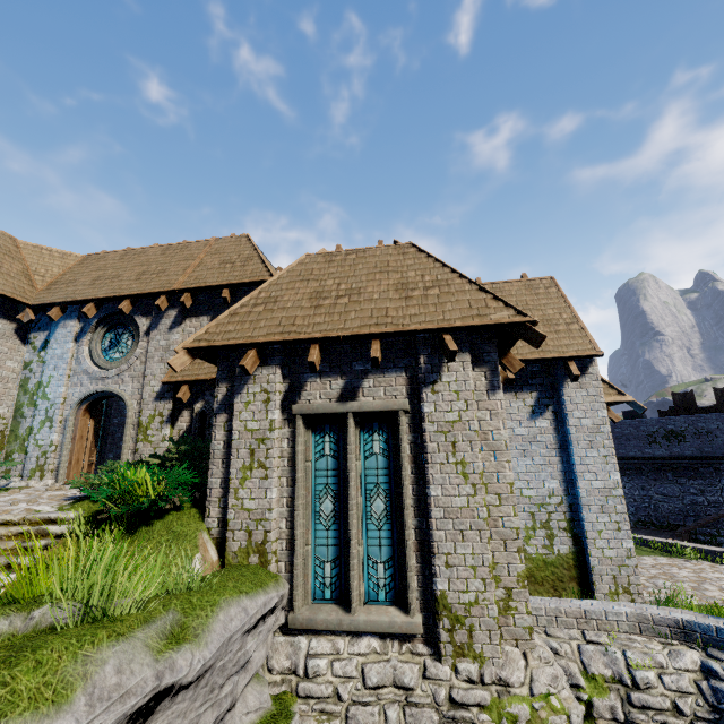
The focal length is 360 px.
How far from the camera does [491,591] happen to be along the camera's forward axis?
5957mm

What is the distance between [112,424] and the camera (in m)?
20.8

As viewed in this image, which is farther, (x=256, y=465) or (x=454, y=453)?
(x=256, y=465)

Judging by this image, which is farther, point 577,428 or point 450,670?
point 577,428

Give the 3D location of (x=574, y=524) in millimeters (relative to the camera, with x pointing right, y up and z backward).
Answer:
(5141, -3934, -8773)

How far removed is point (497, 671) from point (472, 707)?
0.62m

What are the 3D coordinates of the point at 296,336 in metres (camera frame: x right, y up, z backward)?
(-1.31, 0.51, -7.28)

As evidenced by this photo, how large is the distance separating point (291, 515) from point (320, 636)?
6.72ft

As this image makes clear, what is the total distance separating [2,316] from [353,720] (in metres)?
15.1

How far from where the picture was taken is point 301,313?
792 centimetres

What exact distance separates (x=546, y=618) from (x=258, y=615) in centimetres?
563

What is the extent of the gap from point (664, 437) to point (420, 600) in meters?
26.1

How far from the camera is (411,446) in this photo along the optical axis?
22.7 ft

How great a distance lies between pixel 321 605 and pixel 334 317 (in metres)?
5.47

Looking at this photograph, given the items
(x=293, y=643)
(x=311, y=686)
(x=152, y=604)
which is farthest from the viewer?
(x=293, y=643)

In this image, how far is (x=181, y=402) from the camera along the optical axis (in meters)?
10.6

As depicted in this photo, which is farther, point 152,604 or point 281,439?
point 281,439

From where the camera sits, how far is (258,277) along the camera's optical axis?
11344 millimetres

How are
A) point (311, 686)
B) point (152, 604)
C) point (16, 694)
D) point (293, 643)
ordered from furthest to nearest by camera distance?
point (293, 643), point (311, 686), point (152, 604), point (16, 694)

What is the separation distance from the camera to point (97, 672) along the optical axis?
3258 mm

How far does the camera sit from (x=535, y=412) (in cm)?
953

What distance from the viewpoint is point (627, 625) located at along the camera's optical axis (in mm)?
6789

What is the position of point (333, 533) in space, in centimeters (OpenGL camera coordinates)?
(-55, -326, -689)
